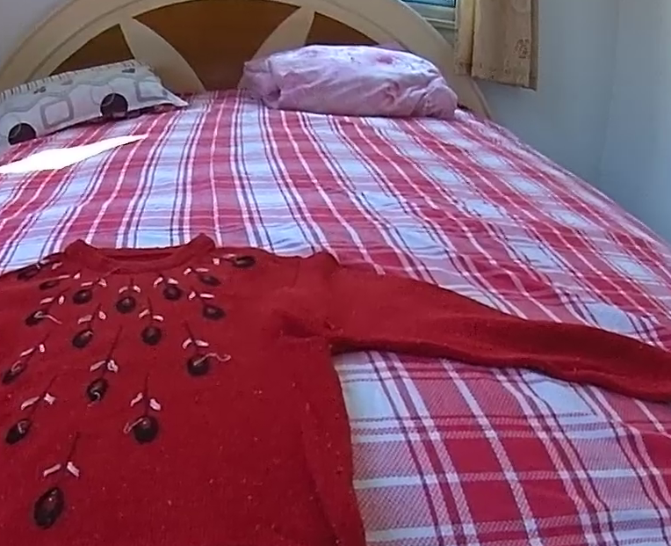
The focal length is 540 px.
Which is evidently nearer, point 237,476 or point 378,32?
point 237,476

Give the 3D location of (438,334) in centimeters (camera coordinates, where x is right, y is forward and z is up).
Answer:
(8.8, 45.5, -4.9)

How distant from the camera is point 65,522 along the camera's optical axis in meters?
0.24

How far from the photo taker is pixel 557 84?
196.5 cm

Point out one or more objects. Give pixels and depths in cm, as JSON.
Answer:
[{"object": "small red knitted sweater", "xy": [151, 505], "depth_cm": 25.8}]

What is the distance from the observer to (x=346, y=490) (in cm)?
28.4

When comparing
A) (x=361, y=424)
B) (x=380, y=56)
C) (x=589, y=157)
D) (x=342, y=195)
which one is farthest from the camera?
(x=589, y=157)

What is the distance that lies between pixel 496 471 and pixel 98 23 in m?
1.89

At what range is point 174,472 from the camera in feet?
0.93

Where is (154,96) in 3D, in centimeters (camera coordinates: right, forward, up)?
(-48.7, 144.3, 53.2)

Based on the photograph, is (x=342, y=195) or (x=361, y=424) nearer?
(x=361, y=424)

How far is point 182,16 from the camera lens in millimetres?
1679

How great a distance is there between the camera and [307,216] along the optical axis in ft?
2.39

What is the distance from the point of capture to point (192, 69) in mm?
1774

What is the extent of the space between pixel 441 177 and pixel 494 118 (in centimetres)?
122.8

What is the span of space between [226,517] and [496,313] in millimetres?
346

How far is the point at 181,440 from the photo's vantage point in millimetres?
311

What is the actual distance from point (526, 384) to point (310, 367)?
0.17m
